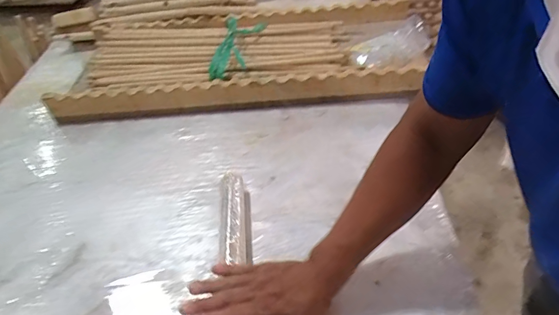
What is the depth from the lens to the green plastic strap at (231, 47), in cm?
94.5
